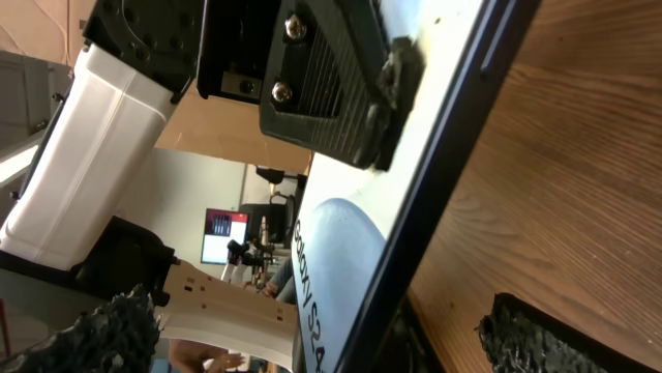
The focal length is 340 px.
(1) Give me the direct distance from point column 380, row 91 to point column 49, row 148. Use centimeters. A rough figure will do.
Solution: Close to 23 cm.
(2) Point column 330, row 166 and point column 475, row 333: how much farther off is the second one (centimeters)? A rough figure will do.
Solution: Around 27 cm deeper.
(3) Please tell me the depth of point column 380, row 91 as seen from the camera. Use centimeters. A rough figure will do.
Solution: Roughly 7 cm.
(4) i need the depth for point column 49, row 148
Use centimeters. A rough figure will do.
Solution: Depth: 21 cm.
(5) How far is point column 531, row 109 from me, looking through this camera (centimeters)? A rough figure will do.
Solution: Looks like 35 cm.
